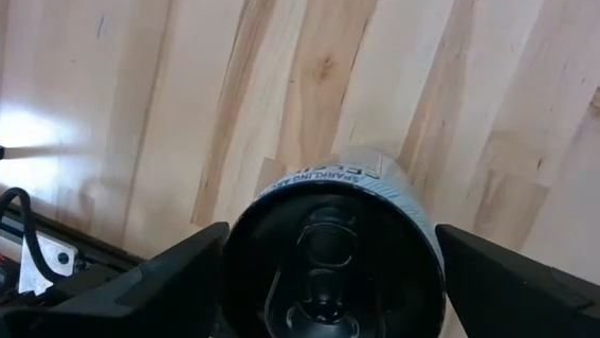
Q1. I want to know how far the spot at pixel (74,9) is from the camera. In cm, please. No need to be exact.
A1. 26 centimetres

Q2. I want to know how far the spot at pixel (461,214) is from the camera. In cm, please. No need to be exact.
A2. 22 centimetres

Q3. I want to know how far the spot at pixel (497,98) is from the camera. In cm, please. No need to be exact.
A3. 20 centimetres

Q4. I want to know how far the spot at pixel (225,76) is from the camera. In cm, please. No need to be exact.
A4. 24 centimetres

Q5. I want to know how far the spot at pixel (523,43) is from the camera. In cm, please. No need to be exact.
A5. 20 centimetres

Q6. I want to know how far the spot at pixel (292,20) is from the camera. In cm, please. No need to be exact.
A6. 23 centimetres

